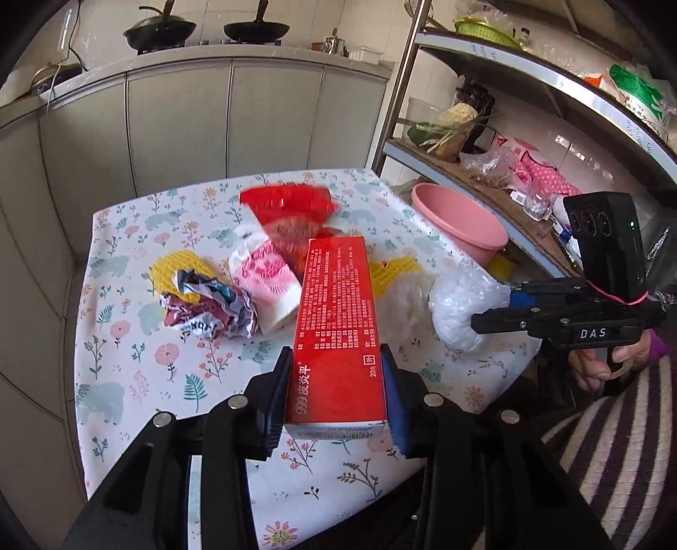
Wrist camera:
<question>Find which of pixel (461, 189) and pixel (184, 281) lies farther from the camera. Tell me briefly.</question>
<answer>Pixel (461, 189) is further away.</answer>
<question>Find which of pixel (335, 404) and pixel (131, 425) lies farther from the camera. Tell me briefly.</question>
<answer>Pixel (131, 425) is further away.</answer>
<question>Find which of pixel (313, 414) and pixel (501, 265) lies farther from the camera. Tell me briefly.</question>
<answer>Pixel (501, 265) is further away.</answer>
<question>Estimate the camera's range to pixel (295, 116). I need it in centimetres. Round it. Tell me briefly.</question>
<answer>About 93 centimetres.</answer>
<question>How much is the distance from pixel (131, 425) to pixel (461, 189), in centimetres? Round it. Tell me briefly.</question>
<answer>About 73 centimetres.</answer>
